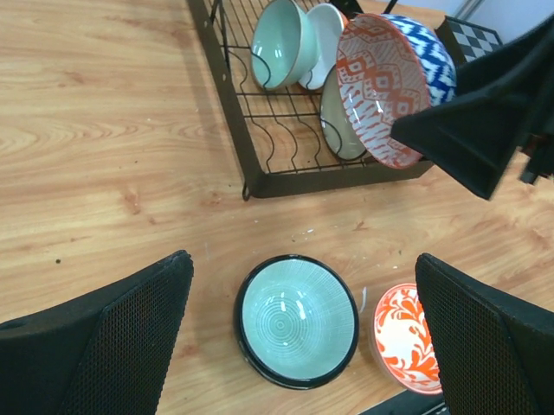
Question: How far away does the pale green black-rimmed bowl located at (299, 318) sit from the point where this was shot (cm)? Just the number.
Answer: 37.3

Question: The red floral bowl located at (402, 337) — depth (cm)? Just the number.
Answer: 42.3

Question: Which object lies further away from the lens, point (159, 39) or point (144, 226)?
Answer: point (159, 39)

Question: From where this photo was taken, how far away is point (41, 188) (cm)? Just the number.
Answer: 39.4

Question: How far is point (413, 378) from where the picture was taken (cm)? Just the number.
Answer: 39.1

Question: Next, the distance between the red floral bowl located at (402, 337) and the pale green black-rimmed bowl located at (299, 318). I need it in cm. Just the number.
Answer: 14.0

